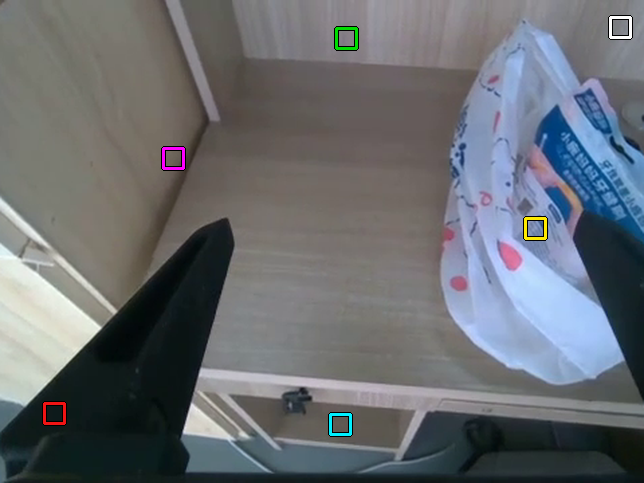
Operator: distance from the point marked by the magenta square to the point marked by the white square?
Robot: approx. 0.589 m
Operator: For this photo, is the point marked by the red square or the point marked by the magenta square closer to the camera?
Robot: the point marked by the red square
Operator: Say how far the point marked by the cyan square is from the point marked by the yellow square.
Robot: approx. 0.696 m
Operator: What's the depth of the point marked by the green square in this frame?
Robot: approx. 0.625 m
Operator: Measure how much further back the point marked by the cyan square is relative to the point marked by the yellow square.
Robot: approx. 0.548 m
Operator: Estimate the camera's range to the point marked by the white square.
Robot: approx. 0.550 m
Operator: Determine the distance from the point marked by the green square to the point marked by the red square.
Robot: approx. 0.637 m
